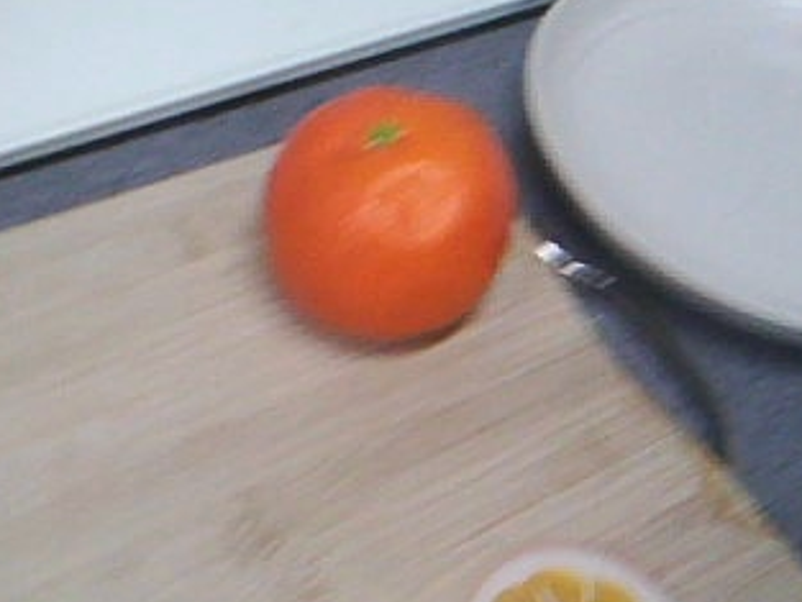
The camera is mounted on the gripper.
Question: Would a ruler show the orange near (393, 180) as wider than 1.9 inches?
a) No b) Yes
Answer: b

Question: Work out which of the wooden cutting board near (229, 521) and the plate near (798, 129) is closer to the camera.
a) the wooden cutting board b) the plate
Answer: a

